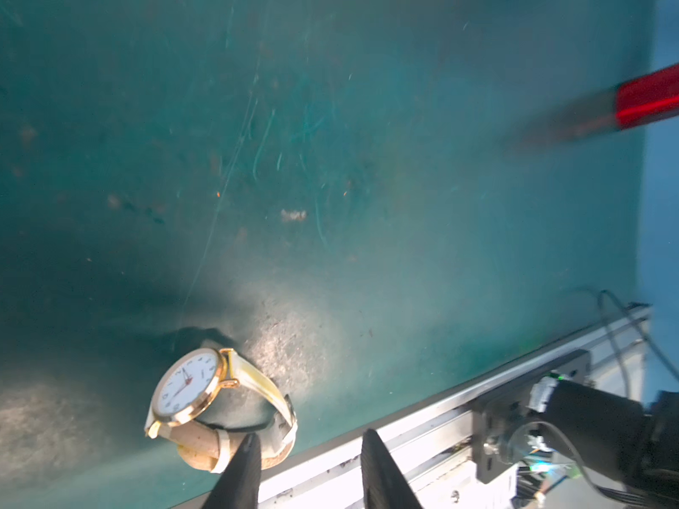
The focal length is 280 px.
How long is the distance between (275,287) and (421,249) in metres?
0.11

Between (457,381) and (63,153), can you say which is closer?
(63,153)

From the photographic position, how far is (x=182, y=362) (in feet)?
0.36

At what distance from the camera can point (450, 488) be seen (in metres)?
0.23

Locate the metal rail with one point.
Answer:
(436, 400)

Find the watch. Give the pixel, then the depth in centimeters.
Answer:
[185, 389], 10.3 centimeters

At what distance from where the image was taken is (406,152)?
0.19 metres

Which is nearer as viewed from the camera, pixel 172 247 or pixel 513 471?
pixel 172 247

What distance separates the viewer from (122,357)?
10.7cm

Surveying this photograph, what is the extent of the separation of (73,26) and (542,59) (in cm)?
32.4

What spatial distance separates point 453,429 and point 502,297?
0.365 ft

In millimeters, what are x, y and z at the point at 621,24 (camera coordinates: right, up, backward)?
(296, 229, -346)

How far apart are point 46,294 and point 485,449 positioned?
11.94 inches

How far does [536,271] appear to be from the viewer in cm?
28.9

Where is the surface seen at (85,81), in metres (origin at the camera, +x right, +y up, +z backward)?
(-0.092, 0.059, -0.097)

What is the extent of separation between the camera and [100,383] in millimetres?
103

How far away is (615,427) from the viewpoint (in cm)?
22.6

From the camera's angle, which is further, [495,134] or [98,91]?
[495,134]

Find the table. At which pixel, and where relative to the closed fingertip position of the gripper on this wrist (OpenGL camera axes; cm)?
[304,133], offset (-0.9, 11.2, -5.4)

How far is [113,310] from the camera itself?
0.342 ft
